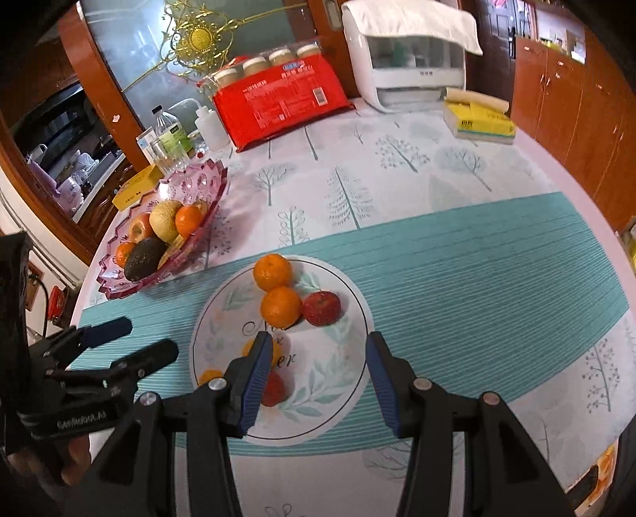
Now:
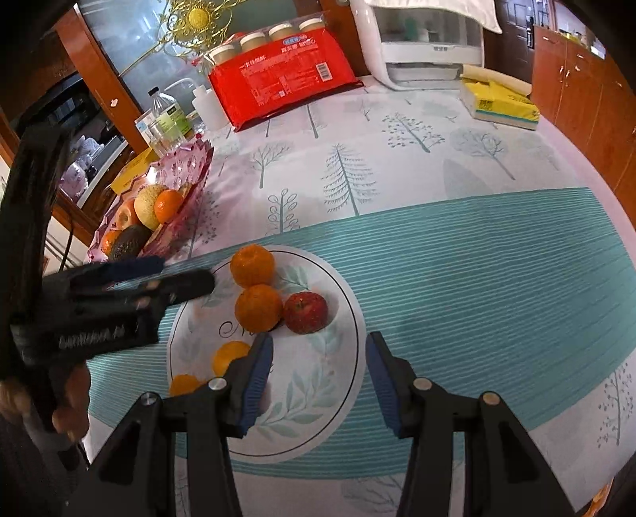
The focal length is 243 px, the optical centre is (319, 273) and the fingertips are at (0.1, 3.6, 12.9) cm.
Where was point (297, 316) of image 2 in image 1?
[315, 311]
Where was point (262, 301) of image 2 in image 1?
[284, 300]
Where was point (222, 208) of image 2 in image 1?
[234, 223]
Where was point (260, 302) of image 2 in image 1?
[282, 302]
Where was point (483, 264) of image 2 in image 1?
[469, 262]
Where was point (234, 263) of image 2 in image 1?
[257, 270]
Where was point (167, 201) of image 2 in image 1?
[188, 215]
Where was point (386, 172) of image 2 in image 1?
[381, 190]
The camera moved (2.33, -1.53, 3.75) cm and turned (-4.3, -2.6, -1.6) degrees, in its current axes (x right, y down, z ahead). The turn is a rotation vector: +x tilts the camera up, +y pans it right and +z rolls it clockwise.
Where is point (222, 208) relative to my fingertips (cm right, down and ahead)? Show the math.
Same point in image 1: (234, 223)
Lens distortion: too large to triangulate
Depth ≈ 30.6 cm
Right of the camera ≈ -13.2 cm
Down from the camera ≈ -8.9 cm
Offset = (right, down, depth) − fingertips = (-13.2, -8.9, 30.6) − (0.1, 3.6, 12.9) = (-13.3, -12.5, 17.7) cm
If I closed now, would that point be between the fingertips? no
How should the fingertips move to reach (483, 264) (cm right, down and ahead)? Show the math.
Same point in image 1: (469, 262)
Lens distortion: significant, but it mostly cancels in the depth
Corrected for the turn = (469, 262) rotated by (4.3, 2.6, 1.6) degrees = (486, 248)
Disparity in y = 248 − 264 = -16 px
Pixels from centre = 248 − 273 = -25 px
Depth = (focal length × move down − pixels from centre × move ahead) / disparity = (243 × (-1.53) − (-25) × 3.75) / (-16) = (-371.79 − (-93.75)) / (-16) = -278.04 / (-16) = 17.4 cm
Right of the camera ≈ 14.2 cm
Down from the camera ≈ -0.8 cm
Offset = (right, down, depth) − fingertips = (14.2, -0.8, 17.4) − (0.1, 3.6, 12.9) = (14.1, -4.4, 4.5) cm
If I closed now, would that point be between the fingertips? no
